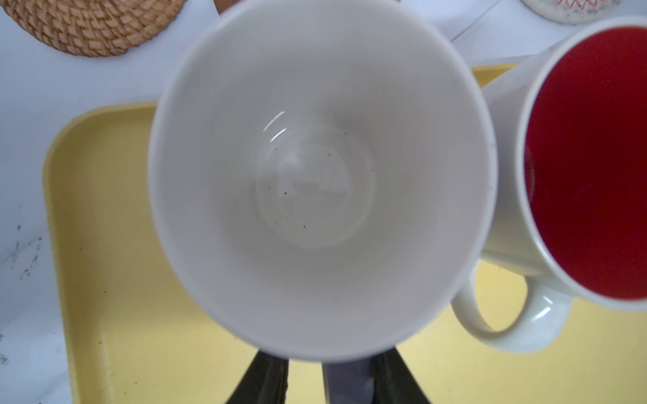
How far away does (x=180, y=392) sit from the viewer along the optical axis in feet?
0.468

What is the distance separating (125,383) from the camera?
140 mm

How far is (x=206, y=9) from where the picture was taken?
0.142m

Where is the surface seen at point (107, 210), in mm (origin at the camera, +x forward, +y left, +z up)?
(137, 118, -4)

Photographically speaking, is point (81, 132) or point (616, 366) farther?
point (616, 366)

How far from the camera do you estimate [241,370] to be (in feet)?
0.477

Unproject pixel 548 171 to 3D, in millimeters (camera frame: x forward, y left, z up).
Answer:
(139, -129, 16)

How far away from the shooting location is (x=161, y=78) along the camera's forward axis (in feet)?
0.462

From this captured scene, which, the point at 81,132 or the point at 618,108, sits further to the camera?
the point at 81,132

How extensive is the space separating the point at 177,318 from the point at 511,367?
20.5cm

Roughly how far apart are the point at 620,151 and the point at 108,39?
0.256m

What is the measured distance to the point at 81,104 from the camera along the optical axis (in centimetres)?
13.8

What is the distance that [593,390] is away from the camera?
0.536 feet

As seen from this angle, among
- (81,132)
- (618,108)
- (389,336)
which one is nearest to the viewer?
(389,336)

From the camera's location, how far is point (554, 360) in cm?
16.1

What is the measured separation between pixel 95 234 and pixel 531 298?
205 mm

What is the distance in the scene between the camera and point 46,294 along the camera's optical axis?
5.48 inches

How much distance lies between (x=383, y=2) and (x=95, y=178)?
16.1cm

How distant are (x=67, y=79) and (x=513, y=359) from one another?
1.007 ft

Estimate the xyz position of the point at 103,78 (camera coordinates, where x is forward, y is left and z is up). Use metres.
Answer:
(0.139, 0.124, 0.065)

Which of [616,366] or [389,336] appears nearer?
[389,336]

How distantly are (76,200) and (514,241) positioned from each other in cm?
19.9

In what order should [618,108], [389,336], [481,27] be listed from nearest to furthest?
[389,336], [618,108], [481,27]
